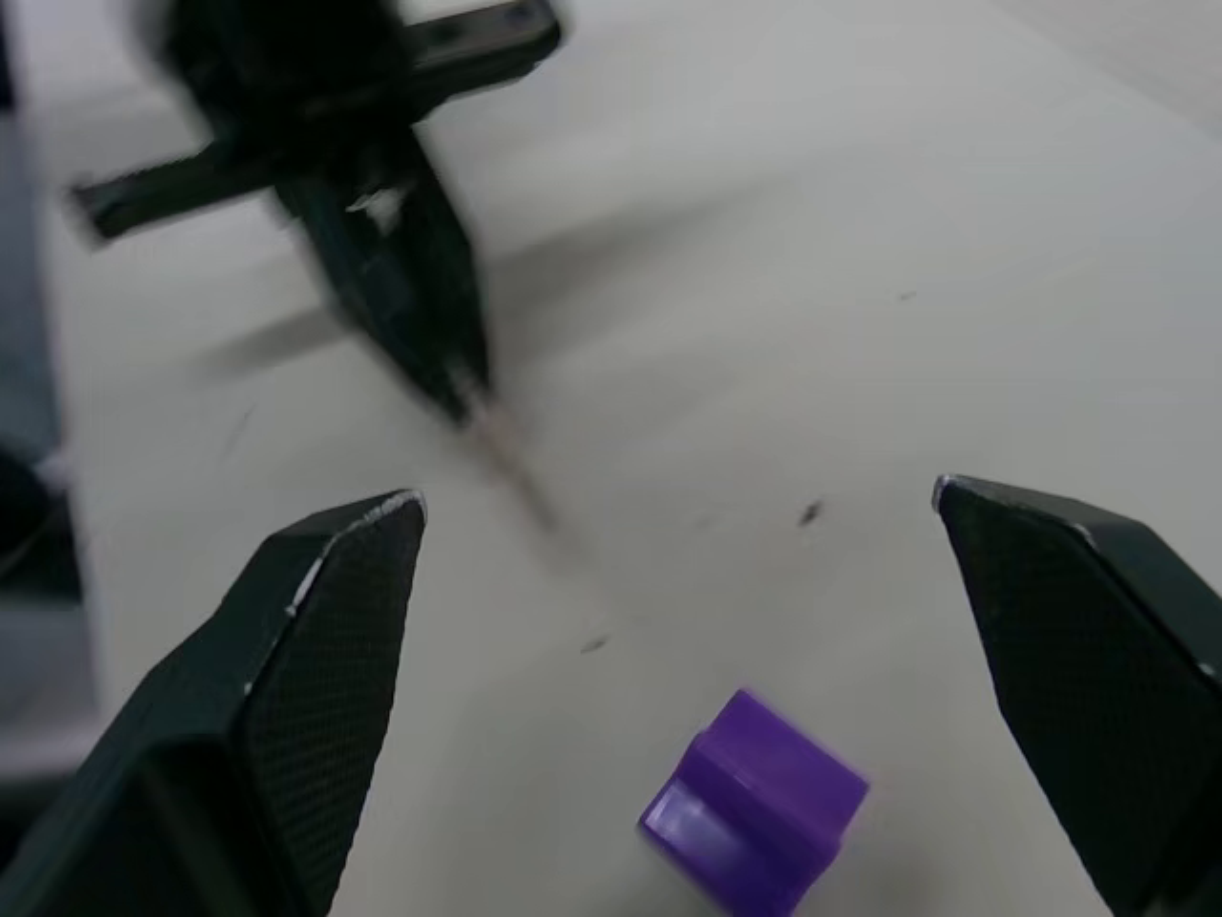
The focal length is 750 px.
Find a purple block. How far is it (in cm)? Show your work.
Location: (753, 812)
Opposite edges: (683, 760), (825, 866)
Apparent span = sqrt((825 - 683)^2 + (866 - 760)^2) = 177 px
True span ≈ 2.8 cm
Depth = focal length * true span / apparent span = 750 * 2.8 / 177 = 11.9 cm
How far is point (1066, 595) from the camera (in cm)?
7.3
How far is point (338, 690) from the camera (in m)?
0.072
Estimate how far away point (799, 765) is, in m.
0.129
